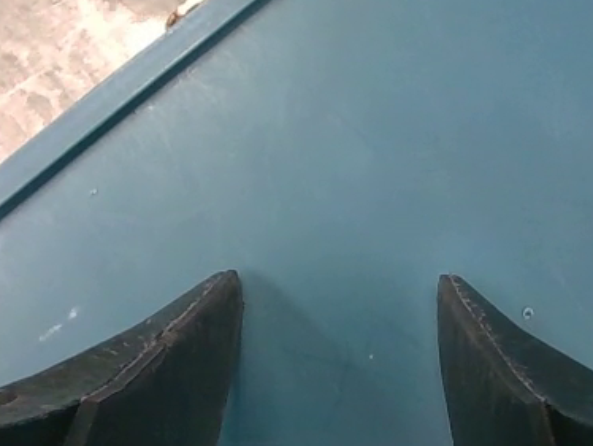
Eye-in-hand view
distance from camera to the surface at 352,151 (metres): 0.16
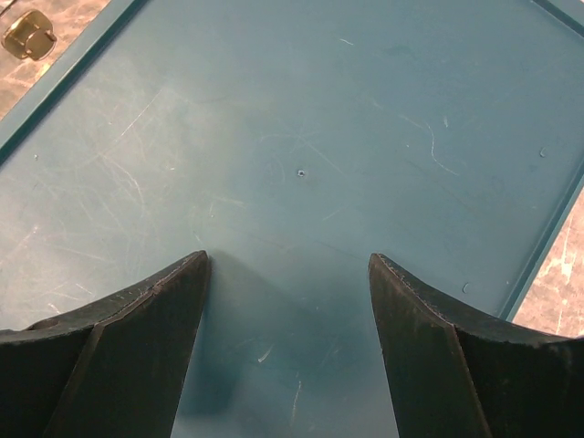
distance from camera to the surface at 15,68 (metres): 0.31
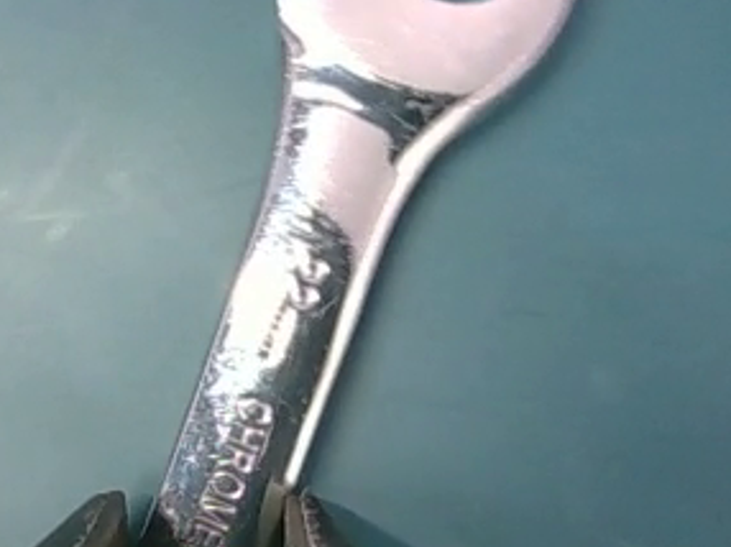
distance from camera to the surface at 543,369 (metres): 0.15
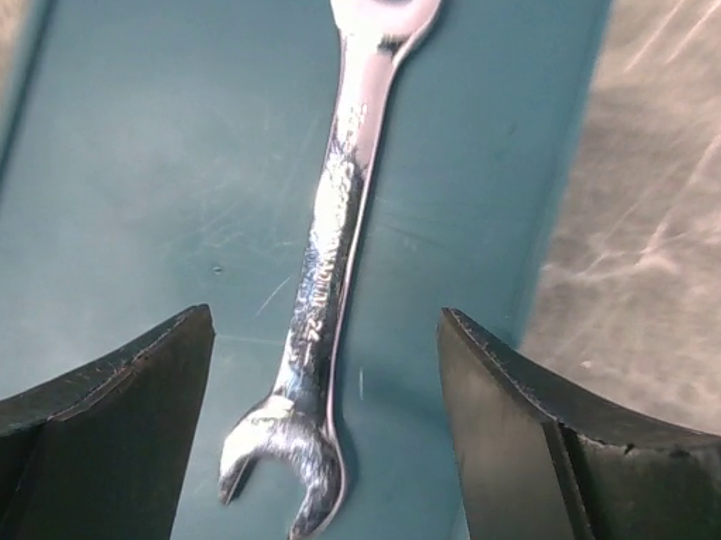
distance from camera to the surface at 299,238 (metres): 0.21
